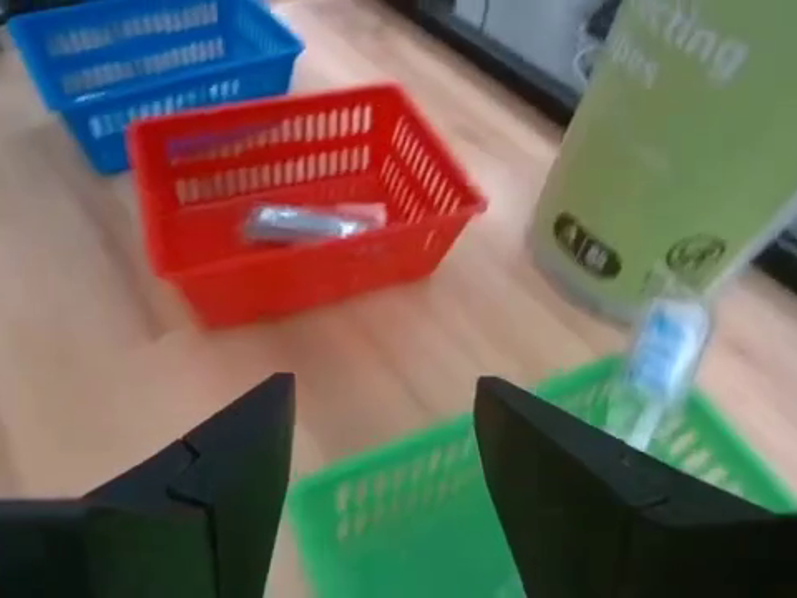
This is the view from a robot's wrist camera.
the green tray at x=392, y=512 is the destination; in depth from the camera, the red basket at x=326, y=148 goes closer
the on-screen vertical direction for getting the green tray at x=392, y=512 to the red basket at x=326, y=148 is up
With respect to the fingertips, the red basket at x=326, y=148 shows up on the left side of the frame.
